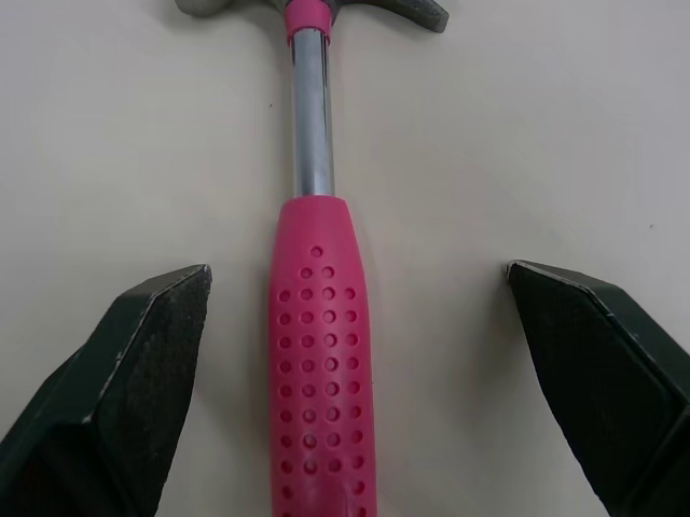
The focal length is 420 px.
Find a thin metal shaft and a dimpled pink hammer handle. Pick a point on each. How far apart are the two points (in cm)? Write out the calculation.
Thin metal shaft: at (313, 145), depth ≈ 9.7 cm
Dimpled pink hammer handle: at (319, 363), depth ≈ 8.2 cm
Gap across the image ≈ 4.6 cm
Depth gap = 9.7 − 8.2 = 1.5 cm
Total distance = √(gap across the image² + depth gap²) = √(4.6² + 1.5²) = 4.8 cm
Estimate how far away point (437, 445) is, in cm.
8.8
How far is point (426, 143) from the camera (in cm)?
10.3
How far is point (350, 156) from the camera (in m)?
0.102
